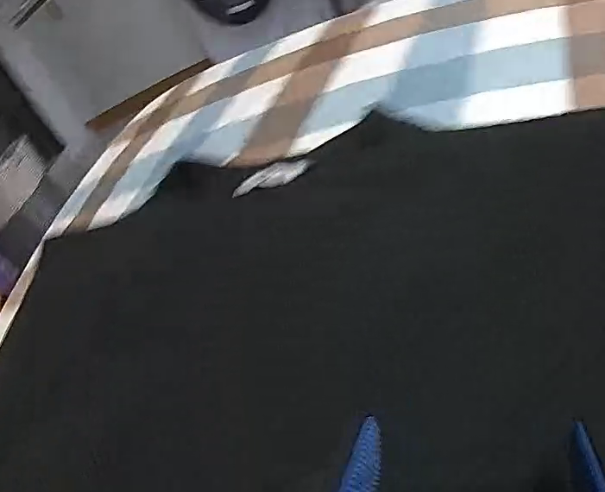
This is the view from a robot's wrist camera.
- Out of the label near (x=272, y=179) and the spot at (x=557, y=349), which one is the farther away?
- The label near (x=272, y=179)
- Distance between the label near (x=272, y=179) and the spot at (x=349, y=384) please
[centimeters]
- 20.2 cm
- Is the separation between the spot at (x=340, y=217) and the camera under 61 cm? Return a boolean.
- True
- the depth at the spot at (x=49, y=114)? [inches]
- 127.3 in
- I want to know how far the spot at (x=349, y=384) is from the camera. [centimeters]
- 20.7 cm
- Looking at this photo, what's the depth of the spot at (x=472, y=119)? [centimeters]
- 32.8 cm
